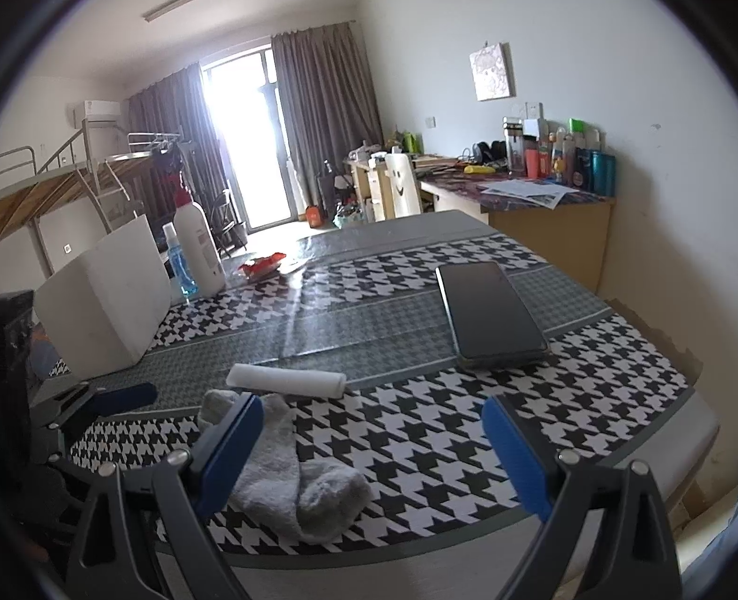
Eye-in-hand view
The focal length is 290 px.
Operator: What's the depth to the dark phone @ (x=490, y=311)?
Robot: 0.237 m
Operator: Is it the spot at (x=195, y=317) or the spot at (x=156, y=184) that's farther from the camera?
Robot: the spot at (x=156, y=184)
Operator: Quick one: depth of the spot at (x=248, y=359)?
Robot: 0.257 m
Operator: Less than 0.2 m from the camera: is that where the spot at (x=360, y=458) is?
Robot: yes
Operator: Hey, which is nearer the camera, the spot at (x=459, y=138) or the spot at (x=424, y=402)?
Robot: the spot at (x=424, y=402)
